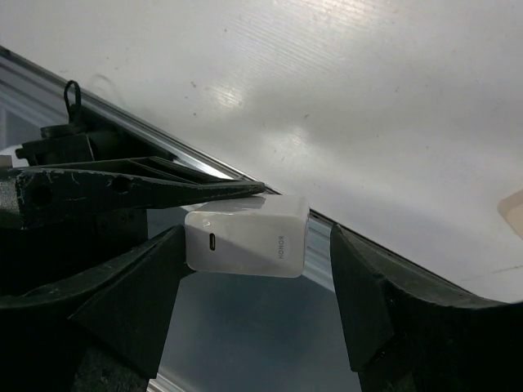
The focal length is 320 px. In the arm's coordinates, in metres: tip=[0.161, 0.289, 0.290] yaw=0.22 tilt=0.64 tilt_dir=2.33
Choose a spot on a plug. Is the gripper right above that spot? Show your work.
Plug: at (249, 236)
Where the gripper would land: (256, 234)
Error right in the picture ≈ 0.001 m
Error up in the picture ≈ 0.003 m
Picture right, in the arm's axes = (cos(yaw), sin(yaw)) = (cos(0.22), sin(0.22)) = (0.976, 0.218)
Picture up, in the arm's axes = (-sin(yaw), cos(yaw)) = (-0.218, 0.976)
Move = error right × picture right + error up × picture up = 0.001 × (0.976, 0.218) + 0.003 × (-0.218, 0.976) = (0.000, 0.003) m
Target = tip + move = (0.161, 0.289) + (0.000, 0.003) = (0.161, 0.292) m
Distance to move = √(0.000² + 0.003²) = 0.003 m
Lined up (within 0.02 m)? 0.003 < 0.02, so yes
